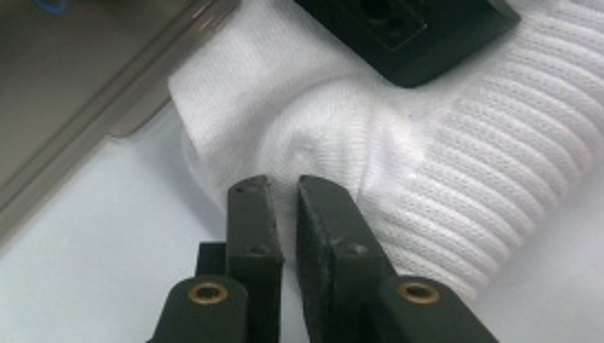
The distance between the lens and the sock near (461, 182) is 3.4 inches.
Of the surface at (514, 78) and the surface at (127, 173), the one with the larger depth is the surface at (127, 173).
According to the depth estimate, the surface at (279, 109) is 3.8 inches from the camera.
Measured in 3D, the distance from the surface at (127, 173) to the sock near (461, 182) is 3.5 inches.
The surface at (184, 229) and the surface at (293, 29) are 2.3 inches apart.
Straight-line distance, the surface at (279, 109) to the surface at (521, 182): 1.8 inches.
